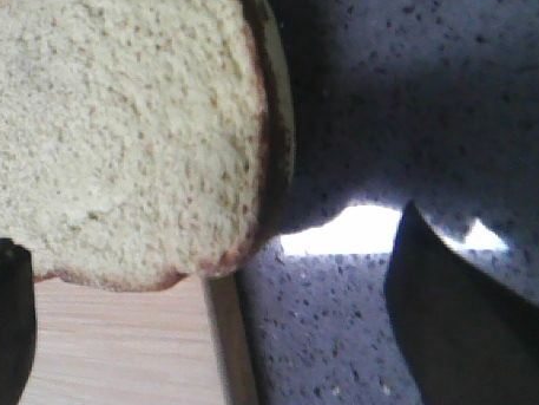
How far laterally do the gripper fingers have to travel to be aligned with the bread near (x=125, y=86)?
2.5 centimetres to the left
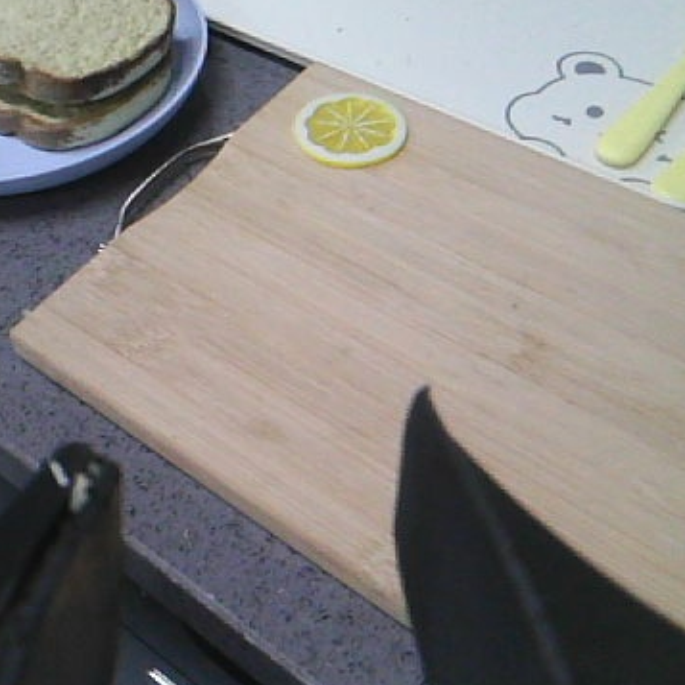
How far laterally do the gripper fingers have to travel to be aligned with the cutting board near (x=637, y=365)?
15.9 centimetres to the right
